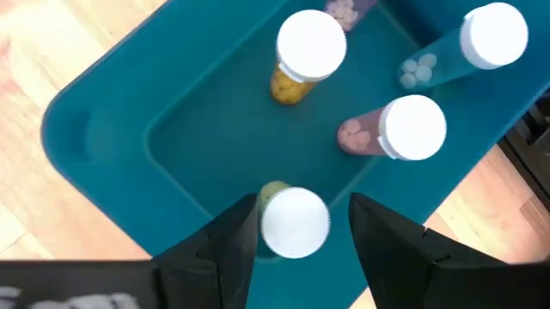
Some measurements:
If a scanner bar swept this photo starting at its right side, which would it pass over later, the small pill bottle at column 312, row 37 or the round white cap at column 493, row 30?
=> The small pill bottle.
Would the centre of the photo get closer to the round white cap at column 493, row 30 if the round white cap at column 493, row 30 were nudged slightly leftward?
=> Yes.
